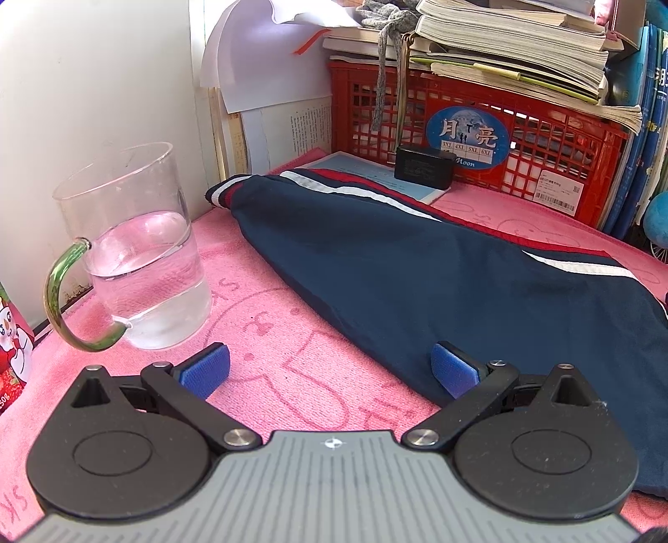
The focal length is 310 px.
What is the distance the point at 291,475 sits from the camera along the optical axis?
48 mm

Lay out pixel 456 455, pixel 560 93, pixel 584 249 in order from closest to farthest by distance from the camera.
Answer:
pixel 456 455
pixel 560 93
pixel 584 249

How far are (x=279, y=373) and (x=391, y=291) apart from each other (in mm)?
77

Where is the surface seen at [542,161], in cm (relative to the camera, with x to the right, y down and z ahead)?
(23.7, -12.3, 27.8)

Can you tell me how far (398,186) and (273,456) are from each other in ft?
1.057

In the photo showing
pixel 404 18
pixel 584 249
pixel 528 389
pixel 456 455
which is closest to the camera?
pixel 456 455

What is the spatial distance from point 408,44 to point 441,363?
31.5 centimetres

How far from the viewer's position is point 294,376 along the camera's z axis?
0.483 feet

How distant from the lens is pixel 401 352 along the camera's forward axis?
0.150m

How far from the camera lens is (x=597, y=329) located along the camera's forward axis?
0.157m

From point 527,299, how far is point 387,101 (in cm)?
29.4

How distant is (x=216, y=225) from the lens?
263 mm

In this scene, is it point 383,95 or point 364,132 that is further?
point 364,132

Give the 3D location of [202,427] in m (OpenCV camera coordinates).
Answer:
(-0.030, 0.037, 0.062)

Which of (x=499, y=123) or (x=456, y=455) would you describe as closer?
(x=456, y=455)

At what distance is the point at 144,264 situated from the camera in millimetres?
129

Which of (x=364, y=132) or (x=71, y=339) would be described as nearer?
(x=71, y=339)

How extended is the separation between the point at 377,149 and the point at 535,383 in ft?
1.218

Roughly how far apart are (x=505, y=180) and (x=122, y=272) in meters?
0.378

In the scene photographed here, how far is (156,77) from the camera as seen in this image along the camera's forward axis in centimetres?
18.9

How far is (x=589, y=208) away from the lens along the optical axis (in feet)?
0.869

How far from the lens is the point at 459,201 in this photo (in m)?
0.315

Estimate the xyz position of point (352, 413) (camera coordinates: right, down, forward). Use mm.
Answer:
(9, 65, 131)
